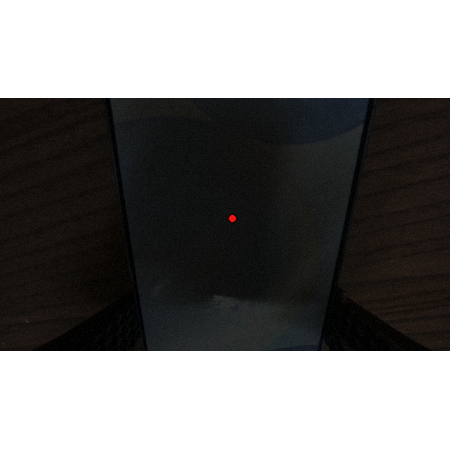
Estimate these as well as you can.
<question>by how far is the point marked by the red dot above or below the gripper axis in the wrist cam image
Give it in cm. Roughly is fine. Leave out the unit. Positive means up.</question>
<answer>4</answer>
